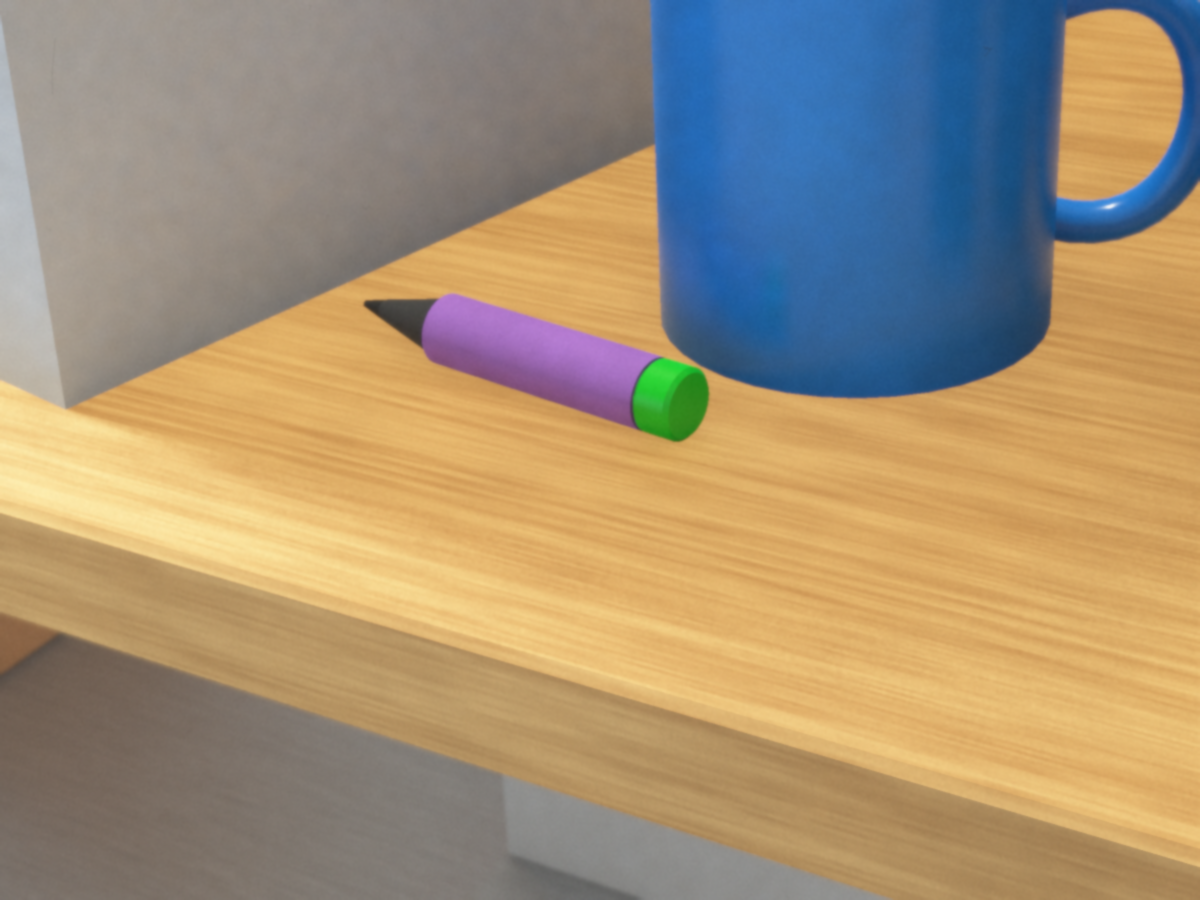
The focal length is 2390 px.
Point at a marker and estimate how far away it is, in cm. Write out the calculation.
Position in the image: (554, 363)
Edges: (524, 392), (545, 321)
Apparent span = sqrt((545 - 524)^2 + (392 - 321)^2) = 74 px
Actual span ≈ 1.6 cm
Depth = focal length * actual span / apparent span = 2390 * 1.6 / 74 = 51.7 cm
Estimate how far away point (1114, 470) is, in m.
0.494
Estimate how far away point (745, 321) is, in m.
0.529
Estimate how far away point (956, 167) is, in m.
0.506
